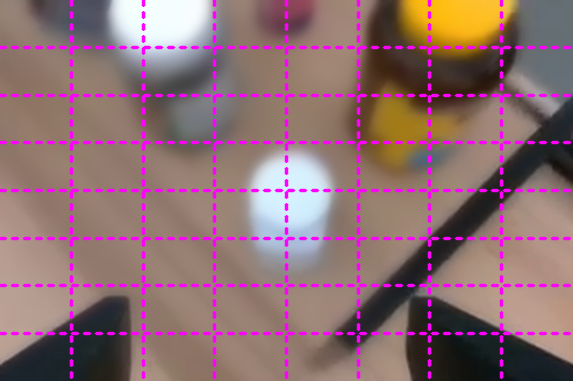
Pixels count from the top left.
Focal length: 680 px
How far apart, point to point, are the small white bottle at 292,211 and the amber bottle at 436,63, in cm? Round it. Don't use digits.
nine centimetres
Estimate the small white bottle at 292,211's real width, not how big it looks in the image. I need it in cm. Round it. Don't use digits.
four centimetres
